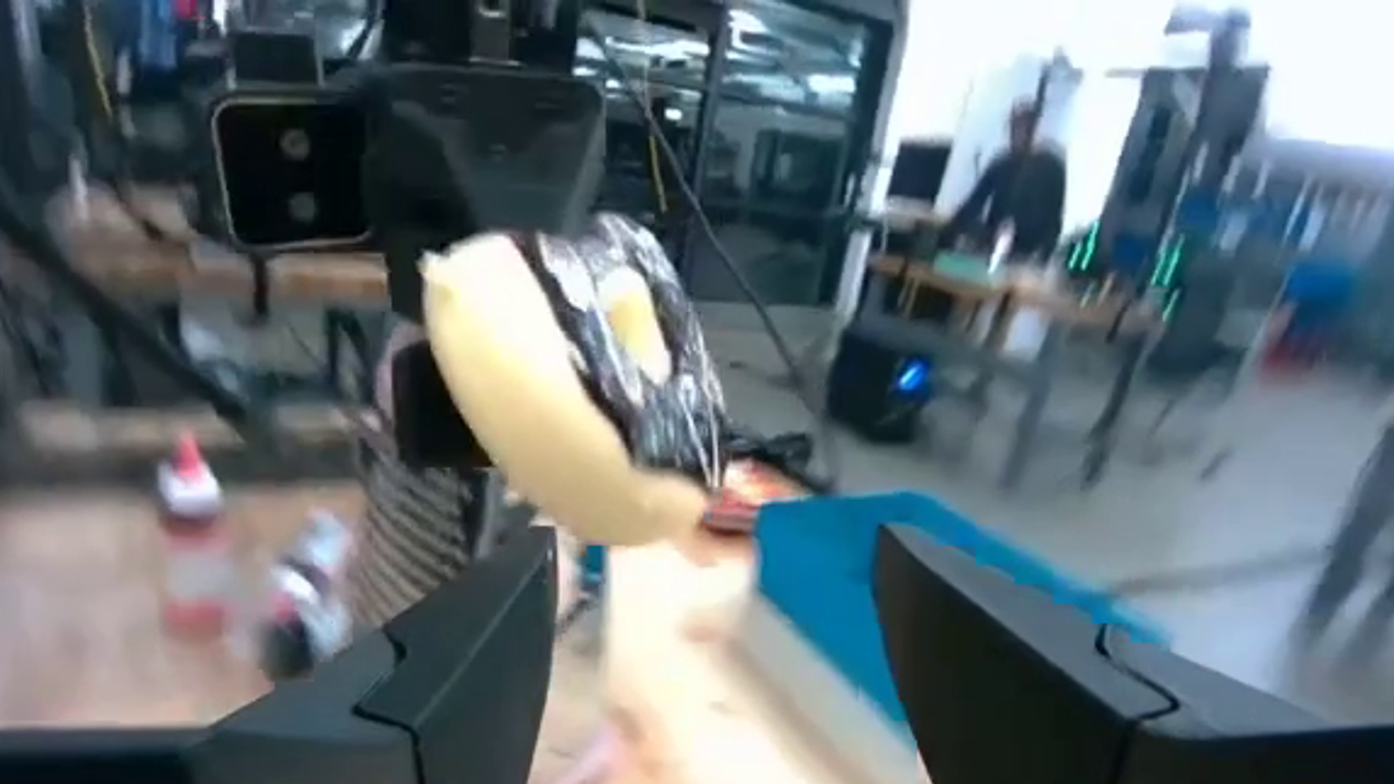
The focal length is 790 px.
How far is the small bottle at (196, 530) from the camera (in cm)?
49.3
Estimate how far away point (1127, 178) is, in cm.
399.1
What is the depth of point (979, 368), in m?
3.605
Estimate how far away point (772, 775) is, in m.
0.451
